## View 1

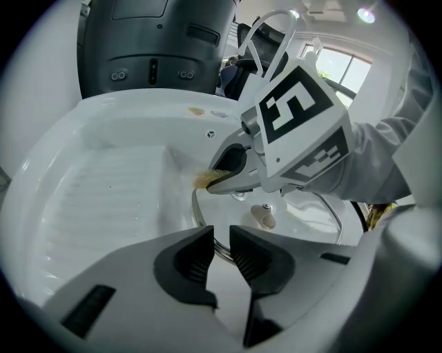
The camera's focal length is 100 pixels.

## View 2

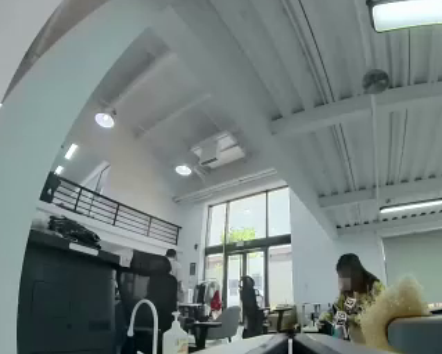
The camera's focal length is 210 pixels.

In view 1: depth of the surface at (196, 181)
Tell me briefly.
It's 163mm away.

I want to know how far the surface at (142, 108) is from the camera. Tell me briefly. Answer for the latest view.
I'd say 6039mm.

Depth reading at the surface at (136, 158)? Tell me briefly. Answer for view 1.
150mm from the camera.

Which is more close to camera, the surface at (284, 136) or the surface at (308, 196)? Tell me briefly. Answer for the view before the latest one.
I'd say the surface at (284, 136).

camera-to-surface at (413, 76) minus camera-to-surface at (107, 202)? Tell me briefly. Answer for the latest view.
Approximately -4872mm.

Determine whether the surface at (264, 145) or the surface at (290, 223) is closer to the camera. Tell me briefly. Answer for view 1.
The surface at (264, 145), I think.

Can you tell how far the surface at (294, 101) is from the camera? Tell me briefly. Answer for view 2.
Roughly 2010mm from the viewpoint.

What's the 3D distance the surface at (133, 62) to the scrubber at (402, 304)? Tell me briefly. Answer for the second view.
Around 6093mm.

